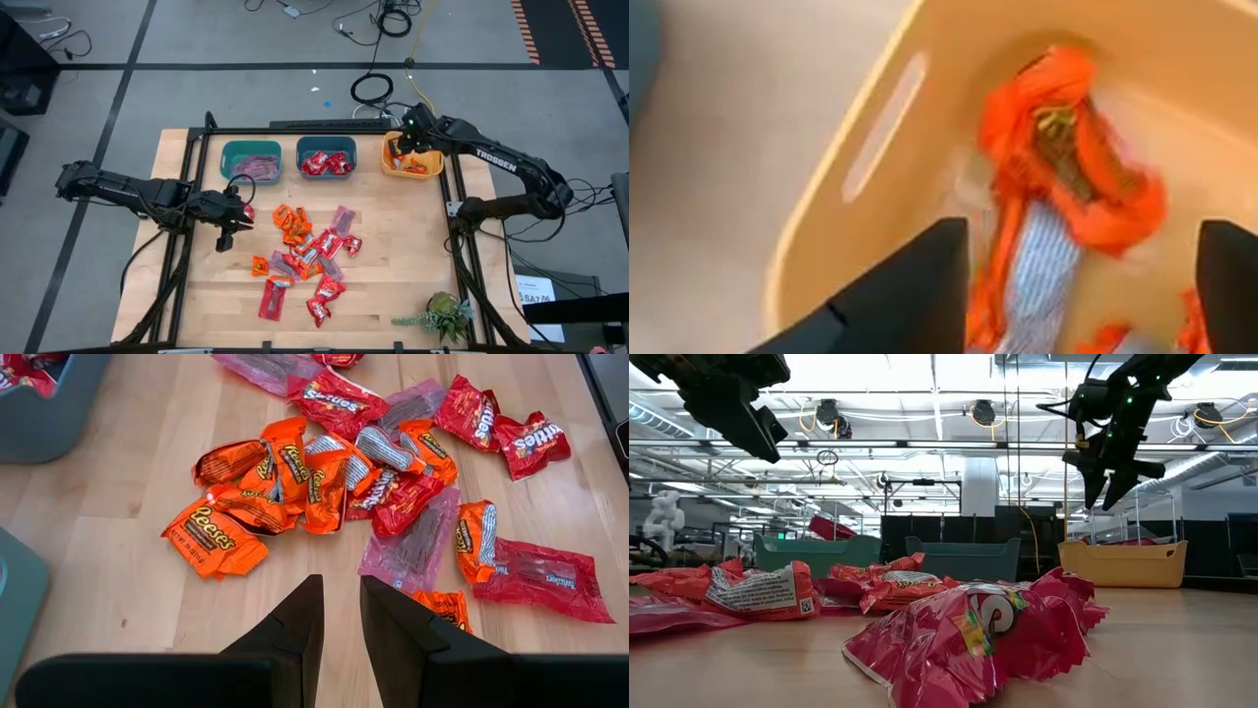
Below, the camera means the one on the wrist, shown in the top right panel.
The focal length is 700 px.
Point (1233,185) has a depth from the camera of 9 inches.
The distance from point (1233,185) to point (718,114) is 8 inches.
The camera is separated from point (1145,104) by 10 inches.
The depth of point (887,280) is 3 inches.
